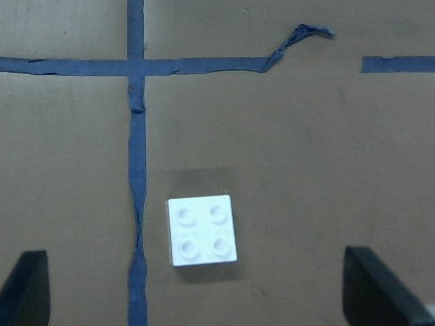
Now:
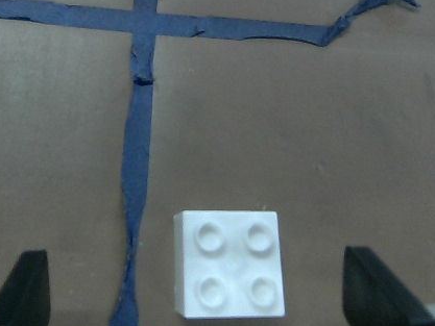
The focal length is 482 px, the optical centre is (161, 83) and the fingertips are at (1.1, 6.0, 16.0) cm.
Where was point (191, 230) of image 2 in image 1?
[173, 212]
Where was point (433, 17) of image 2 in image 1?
[344, 42]
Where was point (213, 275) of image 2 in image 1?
[189, 239]
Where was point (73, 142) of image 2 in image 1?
[94, 157]
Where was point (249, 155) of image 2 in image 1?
[214, 156]
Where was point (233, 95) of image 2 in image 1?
[201, 114]
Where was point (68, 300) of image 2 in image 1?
[100, 261]
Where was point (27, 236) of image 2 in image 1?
[70, 223]
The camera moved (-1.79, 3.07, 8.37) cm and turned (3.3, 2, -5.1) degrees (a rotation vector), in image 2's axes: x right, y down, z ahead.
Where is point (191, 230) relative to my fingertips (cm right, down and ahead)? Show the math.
Same point in image 1: (173, 212)
Lens distortion: small
With the camera's turn undone = (173, 212) rotated by (-3.3, -2, 5.1) degrees = (143, 242)
Disparity in x = 143 − 191 = -48 px
Pixels from centre = 143 − 161 = -18 px
Depth = (focal length × move right − pixels from centre × move ahead) ÷ disparity = (482 × (-1.79) − (-18) × 8.37) ÷ (-48) = (-862.78 − (-150.66)) ÷ (-48) = -712.12 ÷ (-48) = 14.8 cm
Right of the camera = (x − centre x) × depth ÷ focal length = (191 − 161) × 14.8 ÷ 482 = 0.9 cm
Down from the camera = (y − centre y) × depth ÷ focal length = (230 − 83) × 14.8 ÷ 482 = 4.5 cm
Offset = (right, down, depth) − fingertips = (0.9, 4.5, 14.8) − (1.1, 6.0, 16.0) = (-0.2, -1.5, -1.2) cm
Would closing now pinch that exact spot? maybe
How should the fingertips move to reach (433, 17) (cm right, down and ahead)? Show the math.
Same point in image 1: (344, 42)
Lens distortion: small
With the camera's turn undone = (344, 42) rotated by (-3.3, -2, 5.1) degrees = (326, 86)
Disparity in x = 326 − 433 = -107 px
Pixels from centre = 326 − 161 = 165 px
Depth = (focal length × move right − pixels from centre × move ahead) ÷ disparity = (482 × (-1.79) − 165 × 8.37) ÷ (-107) = (-862.78 − 1381.05) ÷ (-107) = -2243.83 ÷ (-107) = 21.0 cm
Right of the camera = (x − centre x) × depth ÷ focal length = (433 − 161) × 21.0 ÷ 482 = 11.9 cm
Down from the camera = (y − centre y) × depth ÷ focal length = (17 − 83) × 21.0 ÷ 482 = -2.9 cm
Offset = (right, down, depth) − fingertips = (11.9, -2.9, 21.0) − (1.1, 6.0, 16.0) = (10.8, -8.9, 5.0) cm
Would closing now pinch that exact spot? no
